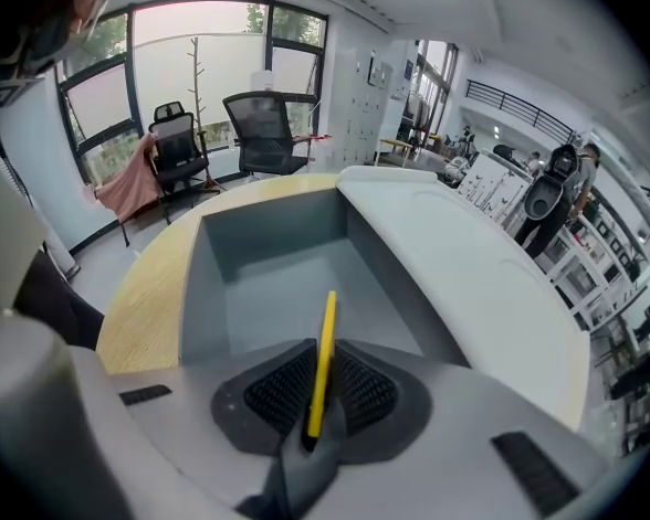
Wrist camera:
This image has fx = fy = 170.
In this image, the depth of pixel [280, 142] is roughly 1.1 metres.
In camera coordinates, pixel [188, 173] has a depth of 1.2 metres.
Relative to the camera, pixel [245, 179] sits at a depth of 2.1 metres.
Between pixel [181, 198] and pixel [373, 144], the lens is nearest to pixel [181, 198].
